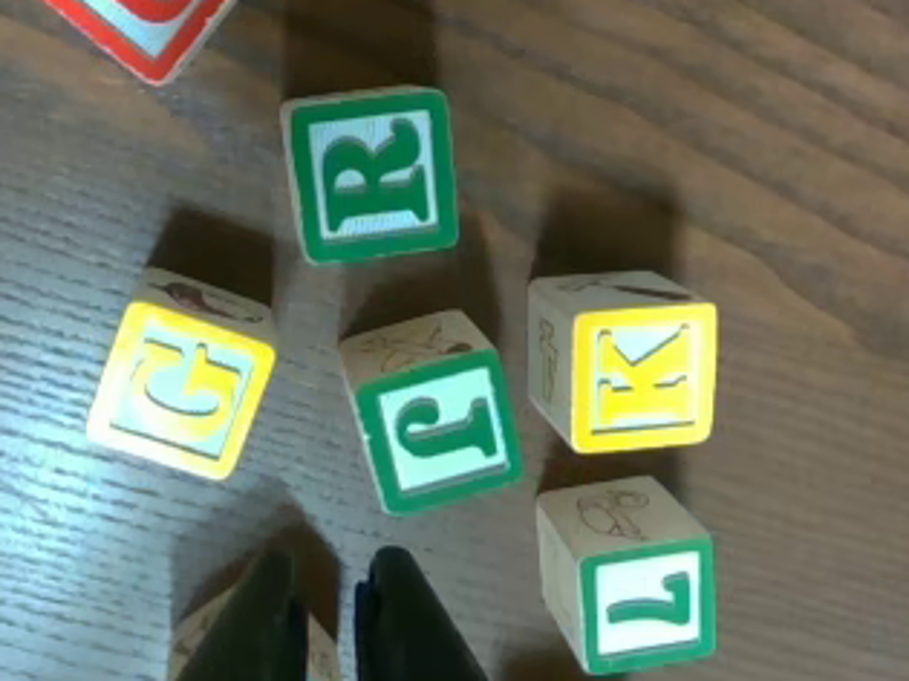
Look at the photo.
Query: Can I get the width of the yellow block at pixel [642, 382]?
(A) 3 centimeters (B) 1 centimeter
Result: (A)
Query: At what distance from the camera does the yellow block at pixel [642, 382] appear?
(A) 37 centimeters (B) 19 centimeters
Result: (B)
